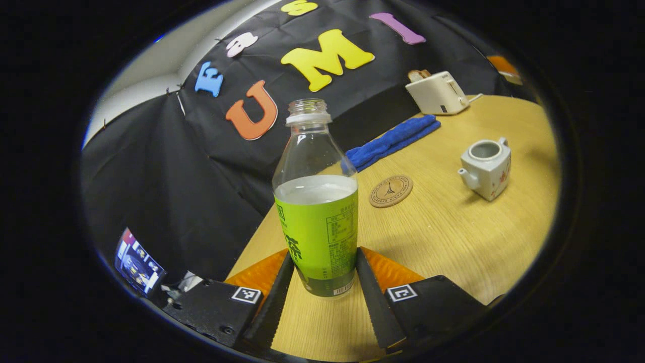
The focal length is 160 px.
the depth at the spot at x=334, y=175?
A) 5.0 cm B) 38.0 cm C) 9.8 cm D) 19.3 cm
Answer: C
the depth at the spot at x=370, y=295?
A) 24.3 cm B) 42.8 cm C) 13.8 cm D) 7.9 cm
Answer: D
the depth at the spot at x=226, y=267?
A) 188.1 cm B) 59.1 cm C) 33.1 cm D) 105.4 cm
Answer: B
